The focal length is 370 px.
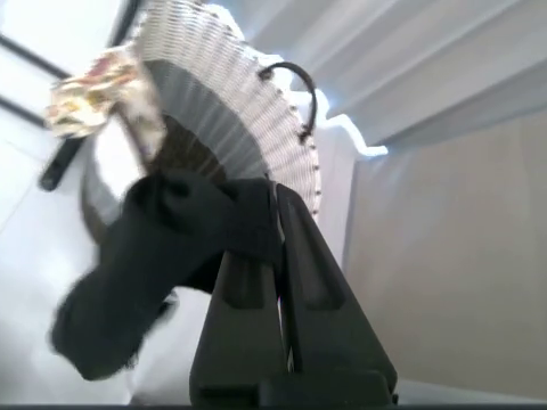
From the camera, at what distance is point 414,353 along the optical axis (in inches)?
39.76

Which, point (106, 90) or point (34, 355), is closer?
point (106, 90)

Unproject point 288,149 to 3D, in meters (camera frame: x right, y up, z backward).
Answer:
(0.028, 0.106, -0.711)

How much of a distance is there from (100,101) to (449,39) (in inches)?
40.56

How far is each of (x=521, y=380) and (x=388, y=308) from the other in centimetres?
36.1

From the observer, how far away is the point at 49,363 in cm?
71.8

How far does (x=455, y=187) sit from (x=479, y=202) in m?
0.098

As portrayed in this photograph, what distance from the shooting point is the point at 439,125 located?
137.3 centimetres

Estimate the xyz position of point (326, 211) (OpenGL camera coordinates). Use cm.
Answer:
(18.6, -2.2, -134.2)

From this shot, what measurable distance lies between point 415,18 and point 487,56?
252 millimetres

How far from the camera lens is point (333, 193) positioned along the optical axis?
4.539 ft

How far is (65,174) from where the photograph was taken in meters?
0.820

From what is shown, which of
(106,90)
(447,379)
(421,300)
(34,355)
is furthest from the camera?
(421,300)

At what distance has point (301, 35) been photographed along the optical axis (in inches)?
46.97

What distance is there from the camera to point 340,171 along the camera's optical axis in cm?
143.7

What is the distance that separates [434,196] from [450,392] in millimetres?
573

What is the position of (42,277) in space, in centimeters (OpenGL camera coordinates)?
(-49.8, -15.7, -74.8)

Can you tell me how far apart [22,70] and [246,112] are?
56.4 cm

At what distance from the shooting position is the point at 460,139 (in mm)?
1268

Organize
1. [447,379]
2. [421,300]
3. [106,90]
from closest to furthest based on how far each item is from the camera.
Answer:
1. [106,90]
2. [447,379]
3. [421,300]

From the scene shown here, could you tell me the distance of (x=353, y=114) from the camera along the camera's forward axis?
140.9 centimetres

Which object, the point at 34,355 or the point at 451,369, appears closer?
the point at 34,355
